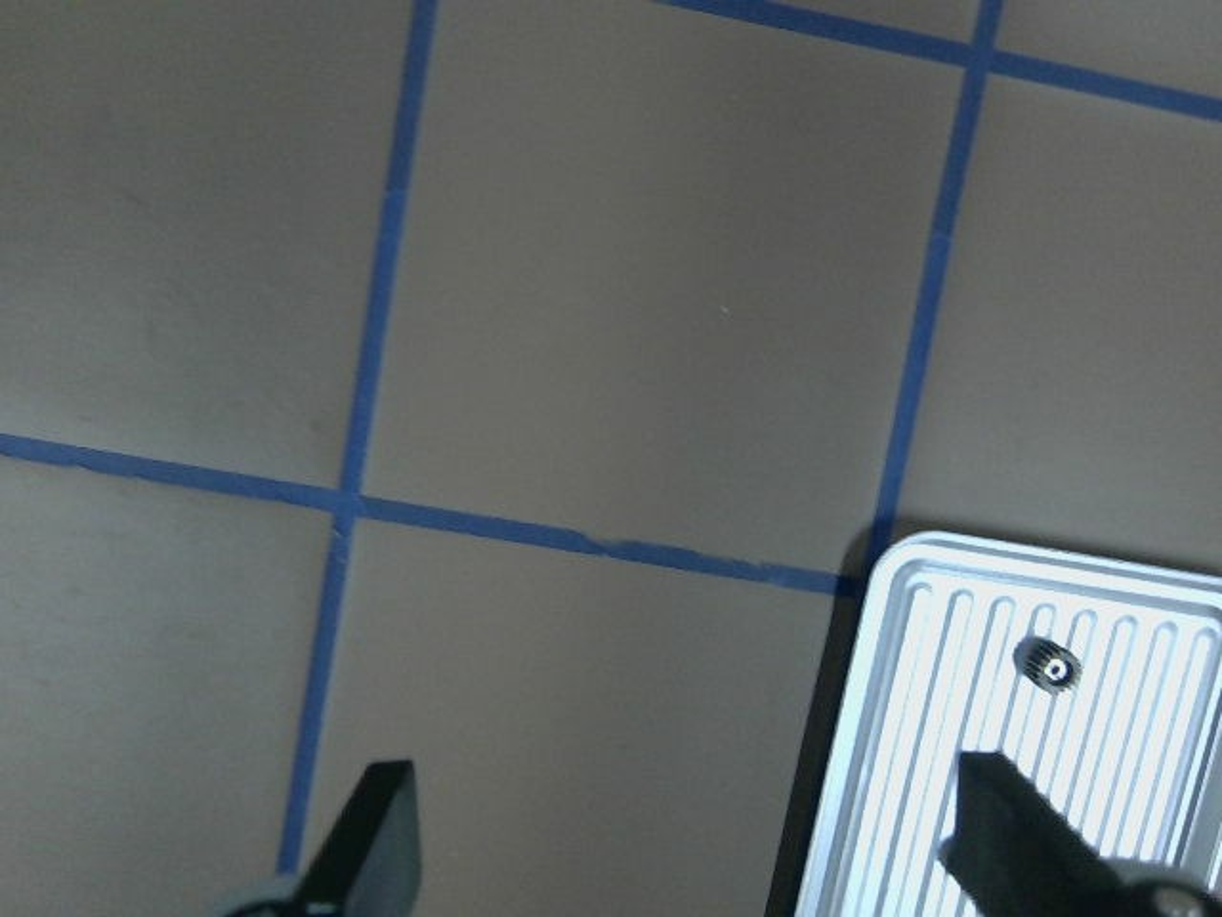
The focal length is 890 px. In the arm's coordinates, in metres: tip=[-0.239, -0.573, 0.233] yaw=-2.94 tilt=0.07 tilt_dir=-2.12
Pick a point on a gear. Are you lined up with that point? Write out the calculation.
Gear: at (1049, 661)
Spot straight below the gripper: (618, 554)
Error right in the picture ≈ 0.198 m
Error up in the picture ≈ -0.056 m
Picture right, in the arm's axes = (cos(yaw), sin(yaw)) = (cos(-2.94), sin(-2.94)) = (-0.980, -0.200)
Picture up, in the arm's axes = (-sin(yaw), cos(yaw)) = (0.200, -0.980)
Move = error right * picture right + error up * picture up = 0.198 * (-0.980, -0.200) + (-0.056) * (0.200, -0.980) = (-0.205, 0.015) m
Target = tip + move = (-0.239, -0.573) + (-0.205, 0.015) = (-0.444, -0.558) m
Distance to move = sqrt((-0.205)^2 + 0.015^2) = 0.206 m
Lined up (within 0.02 m)? 0.206 >= 0.02, so no
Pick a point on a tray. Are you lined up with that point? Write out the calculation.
Tray: at (936, 726)
Spot straight below the gripper: (618, 554)
Error right in the picture ≈ 0.148 m
Error up in the picture ≈ -0.086 m
Picture right, in the arm's axes = (cos(yaw), sin(yaw)) = (cos(-2.94), sin(-2.94)) = (-0.980, -0.200)
Picture up, in the arm's axes = (-sin(yaw), cos(yaw)) = (0.200, -0.980)
Move = error right * picture right + error up * picture up = 0.148 * (-0.980, -0.200) + (-0.086) * (0.200, -0.980) = (-0.162, 0.055) m
Target = tip + move = (-0.239, -0.573) + (-0.162, 0.055) = (-0.401, -0.518) m
Distance to move = sqrt((-0.162)^2 + 0.055^2) = 0.171 m
Lined up (within 0.02 m)? 0.171 >= 0.02, so no
